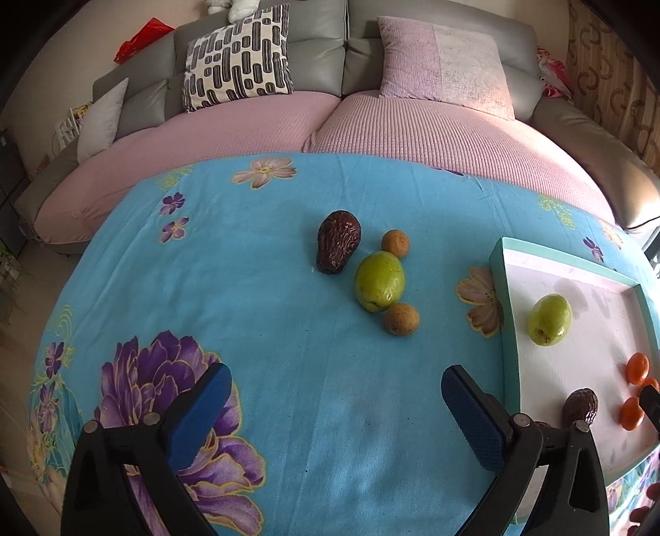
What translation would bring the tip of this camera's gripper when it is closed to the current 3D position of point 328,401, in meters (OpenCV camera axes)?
(-0.003, 0.038, 0.025)

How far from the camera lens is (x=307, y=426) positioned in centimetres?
14.6

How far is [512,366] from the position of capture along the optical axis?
139 mm

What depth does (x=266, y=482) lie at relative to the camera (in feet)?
0.408

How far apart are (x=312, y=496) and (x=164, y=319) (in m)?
0.188

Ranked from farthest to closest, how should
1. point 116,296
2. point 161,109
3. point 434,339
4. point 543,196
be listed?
point 161,109 → point 543,196 → point 116,296 → point 434,339

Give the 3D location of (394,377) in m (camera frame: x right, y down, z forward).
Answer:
(0.041, 0.060, 0.163)

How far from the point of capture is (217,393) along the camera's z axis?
9.3 cm

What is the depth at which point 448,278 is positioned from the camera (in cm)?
20.8

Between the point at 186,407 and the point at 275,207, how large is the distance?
234 millimetres

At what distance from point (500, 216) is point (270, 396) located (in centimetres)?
30.6

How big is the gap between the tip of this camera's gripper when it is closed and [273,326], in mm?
75

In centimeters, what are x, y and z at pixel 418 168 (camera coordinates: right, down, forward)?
(11.3, -16.3, 29.8)

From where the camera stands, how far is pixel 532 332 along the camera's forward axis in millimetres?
153

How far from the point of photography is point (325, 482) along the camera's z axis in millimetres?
125

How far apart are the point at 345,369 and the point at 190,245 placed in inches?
8.04

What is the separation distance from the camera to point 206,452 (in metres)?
0.132

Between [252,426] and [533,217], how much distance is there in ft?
1.266

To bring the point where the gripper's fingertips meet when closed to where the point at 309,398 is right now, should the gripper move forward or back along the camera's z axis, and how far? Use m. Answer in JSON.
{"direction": "forward", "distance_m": 0.027}

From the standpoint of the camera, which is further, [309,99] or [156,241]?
[309,99]

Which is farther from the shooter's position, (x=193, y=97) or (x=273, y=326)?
(x=193, y=97)

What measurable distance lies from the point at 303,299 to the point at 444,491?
179 mm

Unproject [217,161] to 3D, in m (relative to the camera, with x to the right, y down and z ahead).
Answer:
(-0.187, -0.207, 0.335)

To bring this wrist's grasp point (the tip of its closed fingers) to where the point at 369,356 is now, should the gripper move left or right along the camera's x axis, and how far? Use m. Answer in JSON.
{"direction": "right", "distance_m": 0.025}

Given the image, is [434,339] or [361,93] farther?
[361,93]

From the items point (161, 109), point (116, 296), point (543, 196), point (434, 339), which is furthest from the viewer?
point (161, 109)

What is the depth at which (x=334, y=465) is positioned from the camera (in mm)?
131
